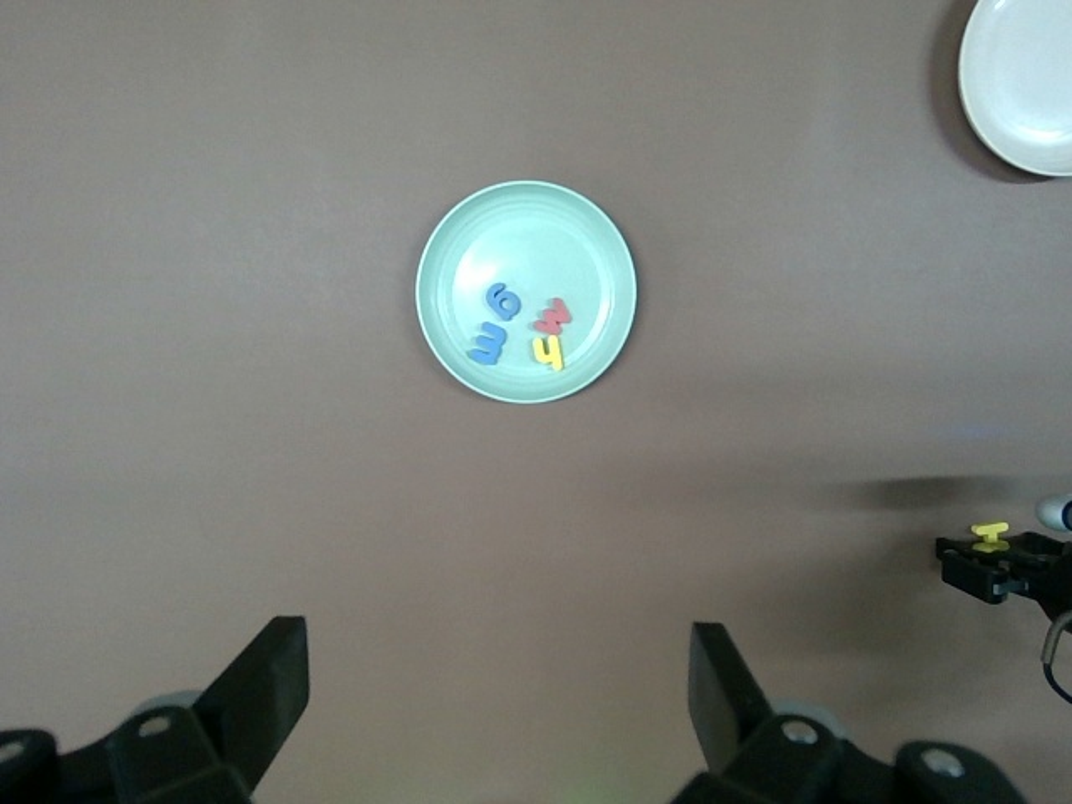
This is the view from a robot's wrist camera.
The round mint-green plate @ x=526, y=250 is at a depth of 23.5 inches.
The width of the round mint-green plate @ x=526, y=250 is 7.8 inches.
